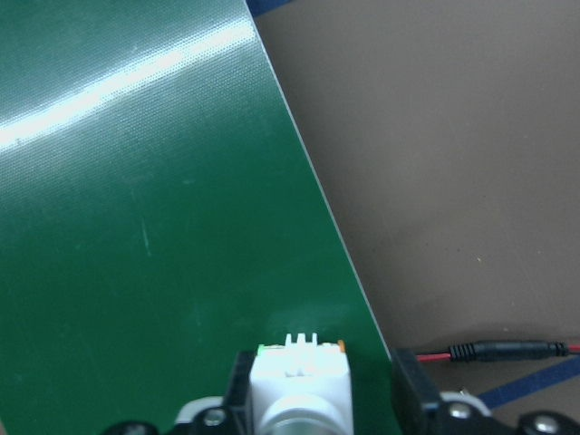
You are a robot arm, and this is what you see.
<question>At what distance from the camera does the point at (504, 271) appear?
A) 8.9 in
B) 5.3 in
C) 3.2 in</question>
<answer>A) 8.9 in</answer>
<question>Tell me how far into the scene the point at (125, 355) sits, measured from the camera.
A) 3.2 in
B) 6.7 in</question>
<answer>B) 6.7 in</answer>
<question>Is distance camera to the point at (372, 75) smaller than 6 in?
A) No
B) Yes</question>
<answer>A) No</answer>
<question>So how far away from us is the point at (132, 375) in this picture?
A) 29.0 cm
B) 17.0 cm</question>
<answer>B) 17.0 cm</answer>
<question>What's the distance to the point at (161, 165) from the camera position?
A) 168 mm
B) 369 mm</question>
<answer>A) 168 mm</answer>
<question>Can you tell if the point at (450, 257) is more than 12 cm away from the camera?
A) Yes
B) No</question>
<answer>A) Yes</answer>
